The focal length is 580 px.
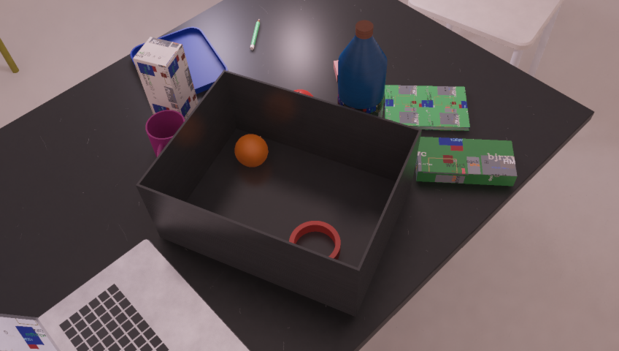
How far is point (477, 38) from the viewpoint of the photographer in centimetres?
250.7

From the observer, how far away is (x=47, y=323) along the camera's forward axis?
99.1cm

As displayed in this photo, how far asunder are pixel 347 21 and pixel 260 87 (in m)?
0.456

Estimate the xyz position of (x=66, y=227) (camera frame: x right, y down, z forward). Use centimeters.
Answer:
(-47.3, 10.1, 112.0)

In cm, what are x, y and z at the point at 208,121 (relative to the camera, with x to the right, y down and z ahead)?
(-19.7, -10.6, 112.3)

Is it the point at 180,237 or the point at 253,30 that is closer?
the point at 180,237

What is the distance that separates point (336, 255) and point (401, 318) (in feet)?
2.665

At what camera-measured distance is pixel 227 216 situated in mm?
1120

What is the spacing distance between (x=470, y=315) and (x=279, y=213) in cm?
91.2

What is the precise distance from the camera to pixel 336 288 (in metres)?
0.937

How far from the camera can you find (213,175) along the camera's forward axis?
1181mm

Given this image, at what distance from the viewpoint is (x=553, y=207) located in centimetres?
197.9

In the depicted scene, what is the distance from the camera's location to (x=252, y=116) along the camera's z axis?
3.921 ft

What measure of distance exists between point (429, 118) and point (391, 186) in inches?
7.69

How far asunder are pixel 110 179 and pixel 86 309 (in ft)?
0.955

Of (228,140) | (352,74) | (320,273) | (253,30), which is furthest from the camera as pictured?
(253,30)

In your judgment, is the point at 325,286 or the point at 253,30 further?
the point at 253,30

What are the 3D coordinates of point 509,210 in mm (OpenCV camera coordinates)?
(687, 119, 1978)

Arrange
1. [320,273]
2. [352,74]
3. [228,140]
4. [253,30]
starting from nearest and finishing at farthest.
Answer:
[320,273] → [352,74] → [228,140] → [253,30]

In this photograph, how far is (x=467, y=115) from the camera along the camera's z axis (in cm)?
124.1

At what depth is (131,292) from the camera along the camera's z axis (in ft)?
3.349

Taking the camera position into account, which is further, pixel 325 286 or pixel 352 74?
pixel 352 74

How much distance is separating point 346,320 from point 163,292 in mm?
326
